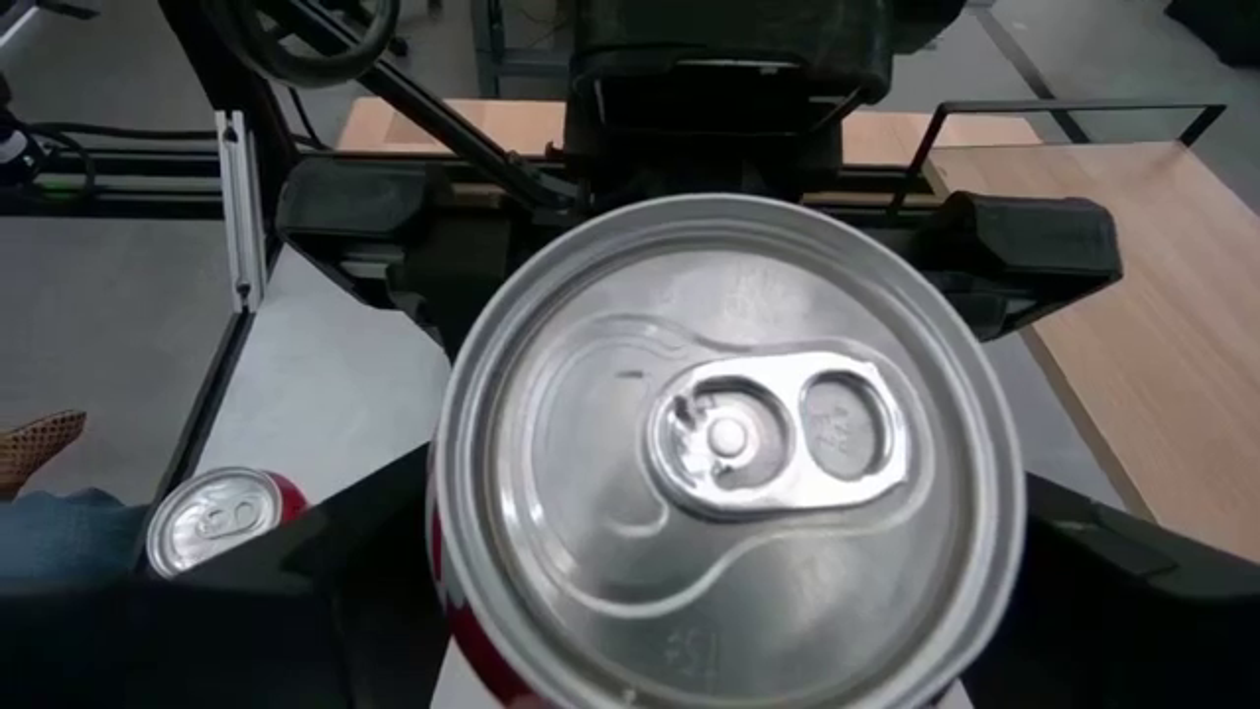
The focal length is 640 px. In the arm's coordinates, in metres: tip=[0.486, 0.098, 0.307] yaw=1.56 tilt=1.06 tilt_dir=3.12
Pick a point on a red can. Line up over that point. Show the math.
Red can: at (725, 493)
Spot straight below the gripper: (688, 463)
Error right in the picture ≈ -0.002 m
Error up in the picture ≈ -0.027 m
Picture right, in the arm's axes = (cos(yaw), sin(yaw)) = (cos(1.56), sin(1.56)) = (0.011, 1.000)
Picture up, in the arm's axes = (-sin(yaw), cos(yaw)) = (-1.000, 0.011)
Move = error right × picture right + error up × picture up = -0.002 × (0.011, 1.000) + (-0.027) × (-1.000, 0.011) = (0.027, -0.002) m
Target = tip + move = (0.486, 0.098) + (0.027, -0.002) = (0.513, 0.096) m
Length of the move = √(0.027² + (-0.002)²) = 0.027 m
Lined up before moving (within 0.02 m)? 0.027 ≥ 0.02, so no
